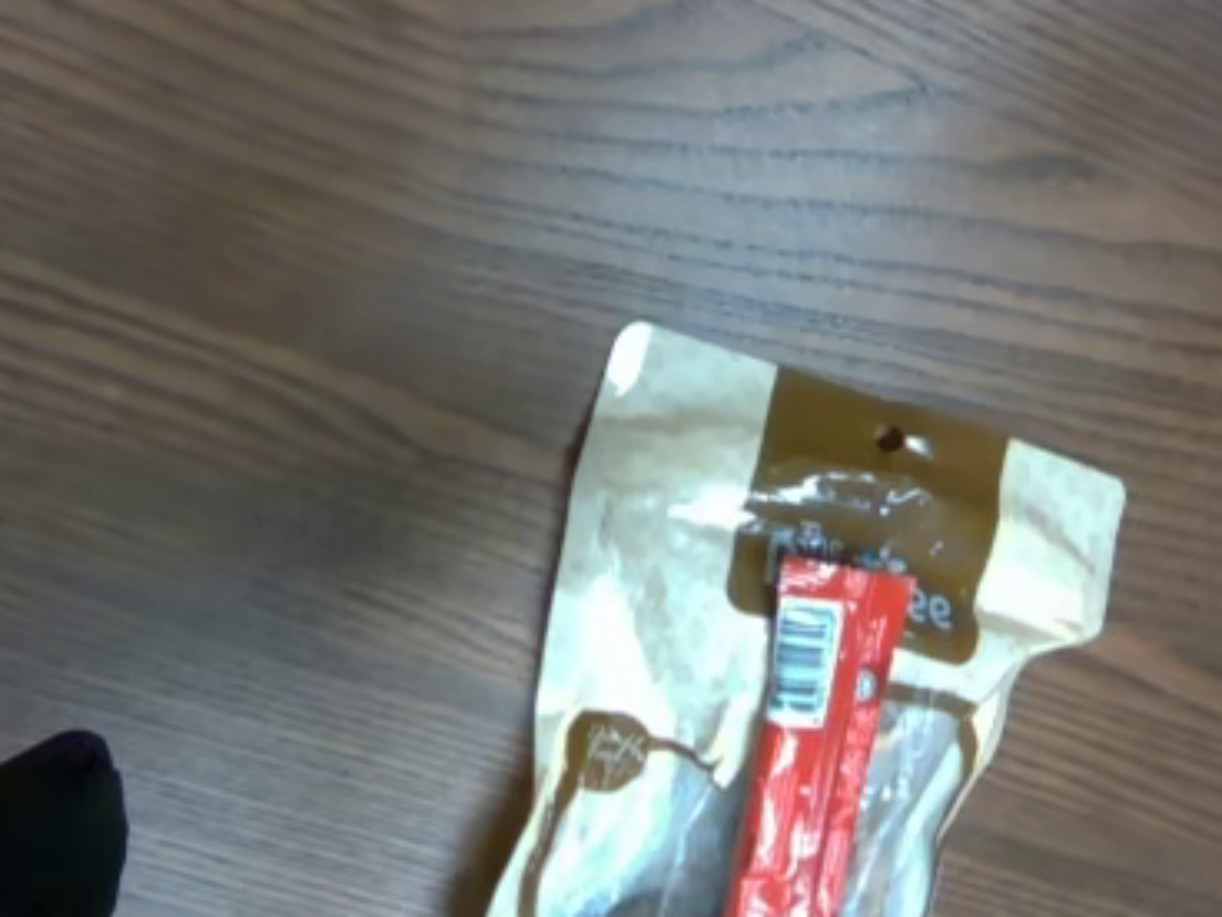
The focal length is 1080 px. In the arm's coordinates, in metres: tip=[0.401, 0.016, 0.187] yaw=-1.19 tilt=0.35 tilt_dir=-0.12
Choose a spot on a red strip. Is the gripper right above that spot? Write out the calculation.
Red strip: pixel (831, 759)
Where the gripper would land: (544, 430)
Offset right in the image ~ 0.068 m
Offset up in the image ~ -0.080 m
Image right, in the arm's axes = (cos(yaw), sin(yaw)) = (cos(-1.19), sin(-1.19)) = (0.372, -0.928)
Image up, in the arm's axes = (-sin(yaw), cos(yaw)) = (0.928, 0.372)
Move = offset right * image right + offset up * image up = 0.068 * (0.372, -0.928) + (-0.080) * (0.928, 0.372) = (-0.049, -0.093) m
New position = tip + move = (0.401, 0.016) + (-0.049, -0.093) = (0.352, -0.077) m
Distance to move = sqrt((-0.049)**2 + (-0.093)**2) = 0.105 m
Lined up (within 0.02 m)? 0.105 >= 0.02, so no
